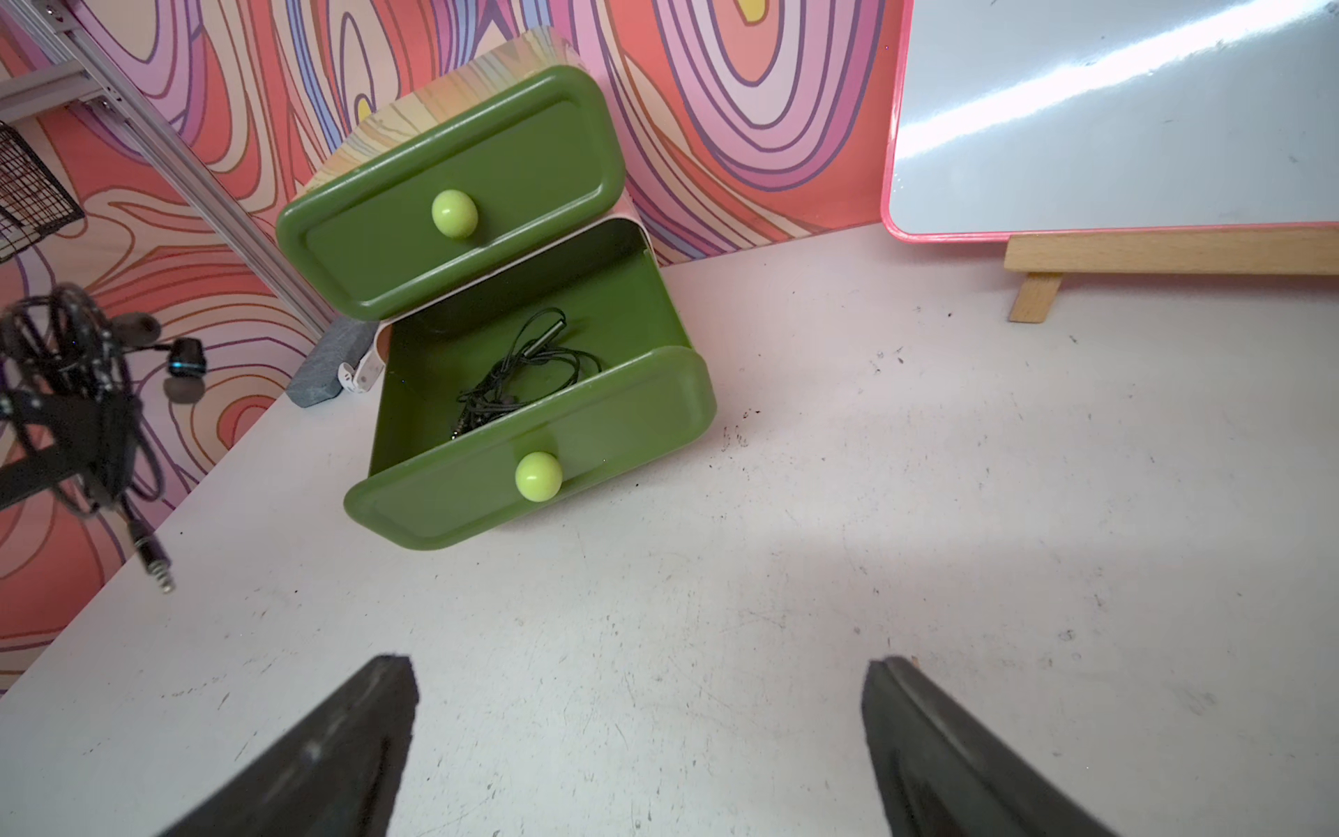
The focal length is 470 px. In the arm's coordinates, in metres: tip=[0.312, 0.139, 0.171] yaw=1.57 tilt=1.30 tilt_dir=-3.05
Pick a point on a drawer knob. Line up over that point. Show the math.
Drawer knob: at (453, 204)
Spot straight below the gripper: (768, 829)
Gap right in the image ≈ -0.107 m
Gap up in the image ≈ 0.237 m
Image right, in the arm's axes = (cos(yaw), sin(yaw)) = (cos(1.57), sin(1.57)) = (0.001, 1.000)
Image up, in the arm's axes = (-sin(yaw), cos(yaw)) = (-1.000, 0.001)
Move = gap right × image right + gap up × image up = -0.107 × (0.001, 1.000) + 0.237 × (-1.000, 0.001) = (-0.237, -0.107) m
Goal = tip + move = (0.312, 0.139) + (-0.237, -0.107) = (0.075, 0.032) m
Distance to move = √((-0.237)² + (-0.107)²) = 0.260 m
Lined up before the move (within 0.02 m)? 0.260 ≥ 0.02, so no
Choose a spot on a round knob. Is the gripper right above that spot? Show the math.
Round knob: at (537, 472)
Spot straight below the gripper: (768, 829)
Gap right in the image ≈ -0.083 m
Gap up in the image ≈ 0.126 m
Image right, in the arm's axes = (cos(yaw), sin(yaw)) = (cos(1.57), sin(1.57)) = (0.001, 1.000)
Image up, in the arm's axes = (-sin(yaw), cos(yaw)) = (-1.000, 0.001)
Move = gap right × image right + gap up × image up = -0.083 × (0.001, 1.000) + 0.126 × (-1.000, 0.001) = (-0.126, -0.083) m
Goal = tip + move = (0.312, 0.139) + (-0.126, -0.083) = (0.186, 0.056) m
Distance to move = √((-0.126)² + (-0.083)²) = 0.151 m
Lined up (within 0.02 m)? 0.151 ≥ 0.02, so no
